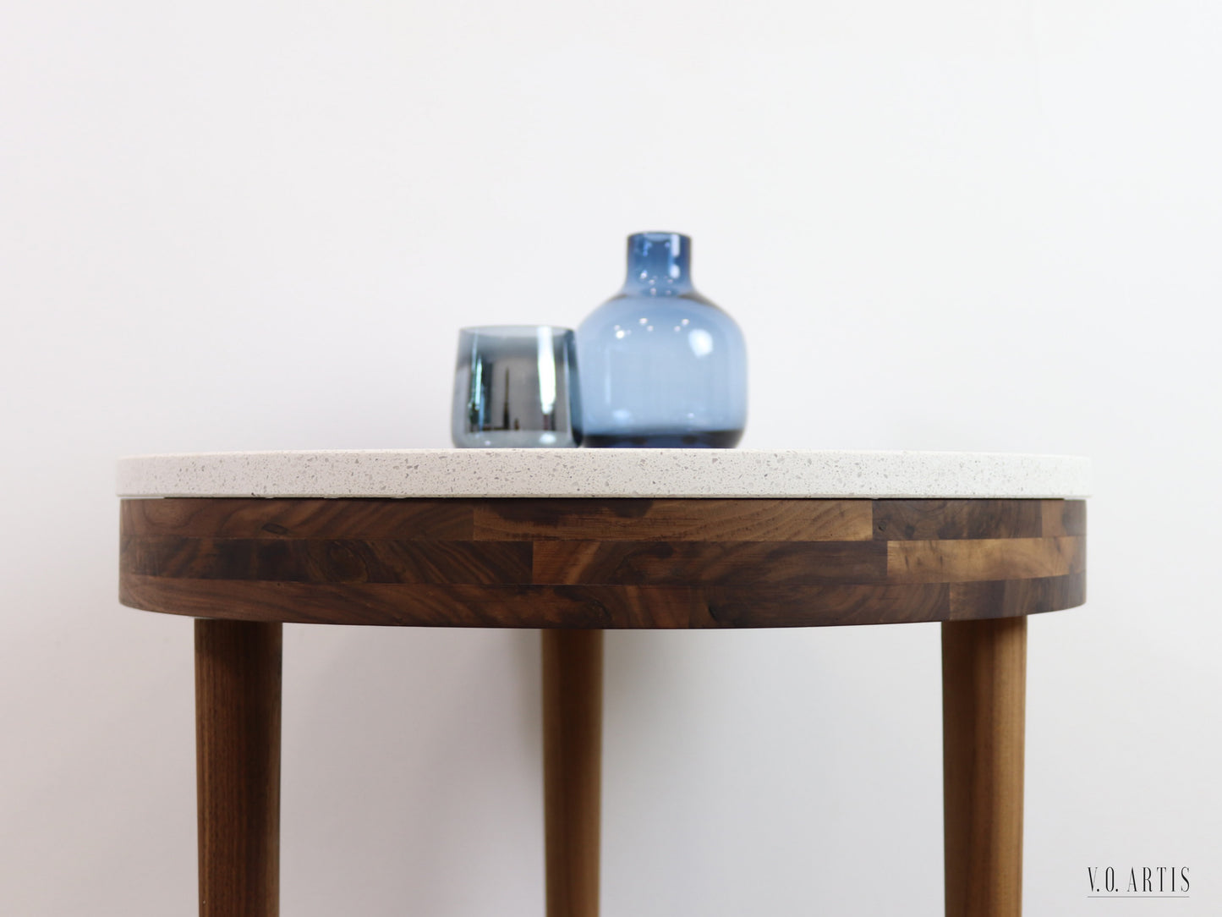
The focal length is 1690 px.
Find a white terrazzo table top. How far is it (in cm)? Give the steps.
Position in the image: (601, 471)
Opposite edges: (117, 478), (1085, 471)
Span in pixels = sqrt((1085 - 117)^2 + (478 - 471)^2) = 968 px
Physical span: about 54.0 cm
Distance from the camera = focal length * physical span / span in pixels = 1690 * 54.0 / 968 = 94.3 cm
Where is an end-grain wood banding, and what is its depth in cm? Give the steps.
Position in the image: (604, 564)
Opposite edges: (120, 564), (1081, 564)
Span in pixels = 1081 - 120 = 961 px
Physical span: about 53.8 cm
Distance from the camera = focal length * physical span / span in pixels = 1690 * 53.8 / 961 = 94.6 cm
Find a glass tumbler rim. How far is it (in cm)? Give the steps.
Position in the image: (513, 330)
Opposite edges: (458, 330), (572, 330)
Span in pixels = 572 - 458 = 114 px
Physical span: about 8.1 cm
Distance from the camera = focal length * physical span / span in pixels = 1690 * 8.1 / 114 = 120.1 cm
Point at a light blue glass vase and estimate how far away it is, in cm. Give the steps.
Position in the image: (660, 357)
Opposite edges: (648, 233), (670, 445)
Span in pixels = sqrt((670 - 648)^2 + (445 - 233)^2) = 213 px
Physical span: about 15.5 cm
Distance from the camera = focal length * physical span / span in pixels = 1690 * 15.5 / 213 = 123.0 cm
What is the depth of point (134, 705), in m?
1.561
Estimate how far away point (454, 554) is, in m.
0.936
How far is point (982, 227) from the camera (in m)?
1.624
